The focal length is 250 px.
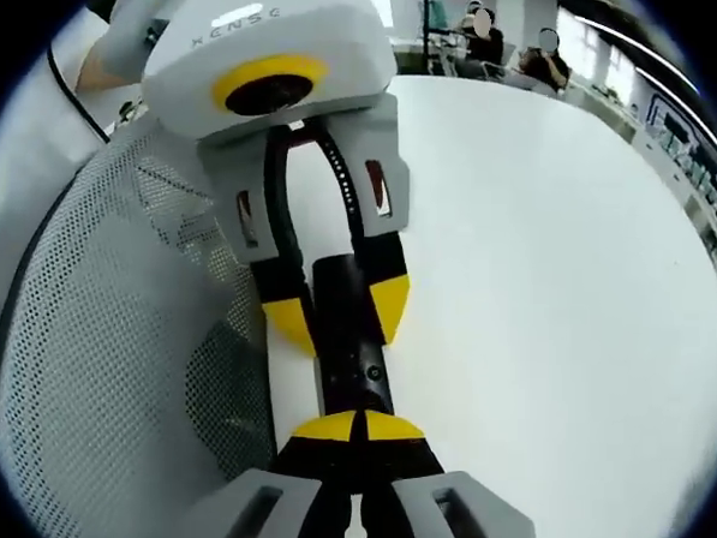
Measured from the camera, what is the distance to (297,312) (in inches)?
5.56

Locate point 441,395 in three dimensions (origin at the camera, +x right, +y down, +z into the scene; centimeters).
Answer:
(5.3, 7.9, 14.0)

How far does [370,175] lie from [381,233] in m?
0.029

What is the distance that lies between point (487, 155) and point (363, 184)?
0.856ft

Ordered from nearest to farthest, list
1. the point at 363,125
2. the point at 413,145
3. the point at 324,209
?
1. the point at 363,125
2. the point at 324,209
3. the point at 413,145

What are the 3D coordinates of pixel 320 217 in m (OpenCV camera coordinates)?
(-0.036, -0.048, 0.233)

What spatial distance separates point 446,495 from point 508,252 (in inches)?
7.85

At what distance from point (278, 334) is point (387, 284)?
0.302 feet

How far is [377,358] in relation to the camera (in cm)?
15.2

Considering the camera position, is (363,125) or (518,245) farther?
(518,245)

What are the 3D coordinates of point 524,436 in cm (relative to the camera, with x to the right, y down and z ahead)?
(11.2, 10.9, 11.4)

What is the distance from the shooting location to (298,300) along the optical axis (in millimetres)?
138

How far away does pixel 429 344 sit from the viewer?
6.30 inches

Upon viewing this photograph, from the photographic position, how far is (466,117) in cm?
35.5

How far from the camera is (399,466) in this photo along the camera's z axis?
5.9 cm

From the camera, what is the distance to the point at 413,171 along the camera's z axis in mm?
264

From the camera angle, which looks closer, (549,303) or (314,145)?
(549,303)

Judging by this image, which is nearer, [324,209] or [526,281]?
[526,281]

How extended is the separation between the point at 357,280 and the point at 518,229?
0.535 feet

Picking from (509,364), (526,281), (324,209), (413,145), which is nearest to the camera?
(509,364)

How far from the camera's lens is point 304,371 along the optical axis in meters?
0.157

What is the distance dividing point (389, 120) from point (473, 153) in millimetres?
244

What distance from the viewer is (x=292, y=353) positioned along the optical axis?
0.539 ft
